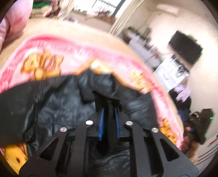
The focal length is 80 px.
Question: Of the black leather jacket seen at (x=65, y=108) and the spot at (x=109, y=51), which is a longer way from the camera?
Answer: spot at (x=109, y=51)

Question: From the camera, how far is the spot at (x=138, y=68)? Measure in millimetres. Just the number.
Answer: 663

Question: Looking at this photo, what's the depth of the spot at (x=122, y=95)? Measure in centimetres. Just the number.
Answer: 32.2

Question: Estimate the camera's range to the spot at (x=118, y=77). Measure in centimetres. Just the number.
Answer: 43.8

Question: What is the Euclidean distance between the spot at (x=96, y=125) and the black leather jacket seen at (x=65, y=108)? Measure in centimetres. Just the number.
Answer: 15.7

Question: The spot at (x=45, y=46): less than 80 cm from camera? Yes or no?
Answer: Yes

